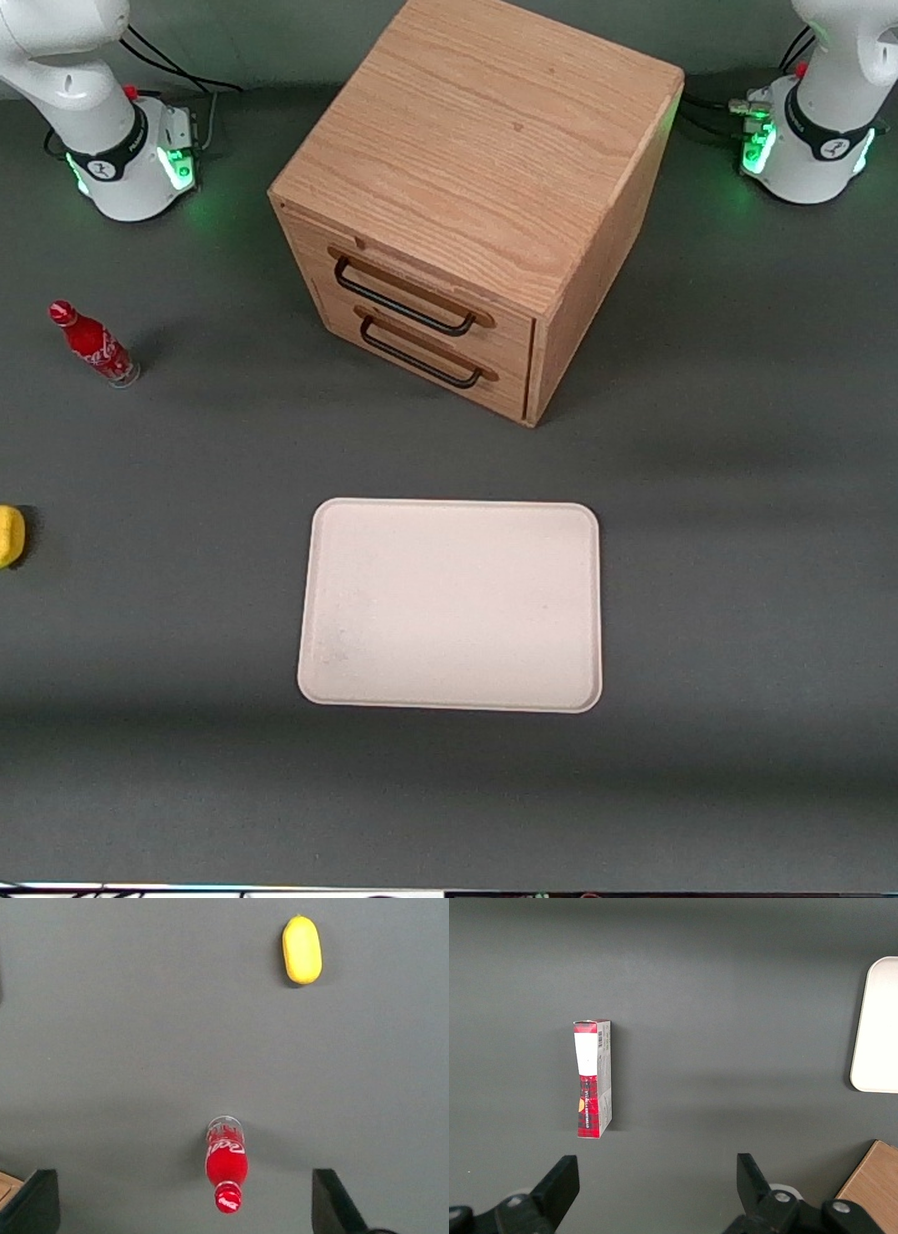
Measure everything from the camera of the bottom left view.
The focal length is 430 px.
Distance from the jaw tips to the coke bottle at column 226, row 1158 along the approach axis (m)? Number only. 0.342
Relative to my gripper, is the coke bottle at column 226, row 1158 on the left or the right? right
